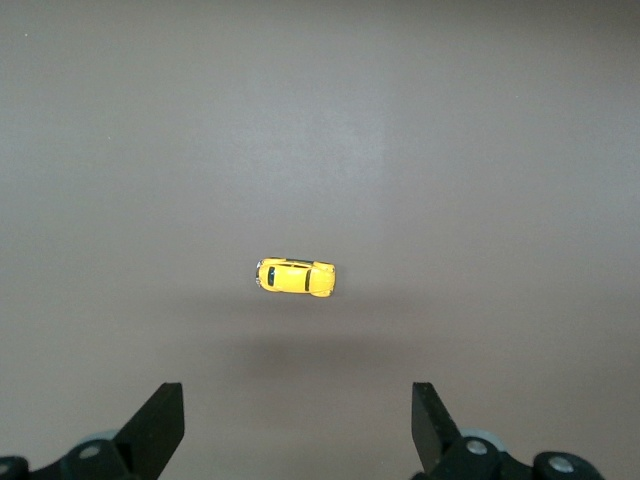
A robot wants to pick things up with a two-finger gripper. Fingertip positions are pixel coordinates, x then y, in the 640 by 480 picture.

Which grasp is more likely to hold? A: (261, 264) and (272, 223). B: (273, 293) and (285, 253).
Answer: B

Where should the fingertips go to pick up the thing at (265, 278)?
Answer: [[292, 297], [298, 252]]

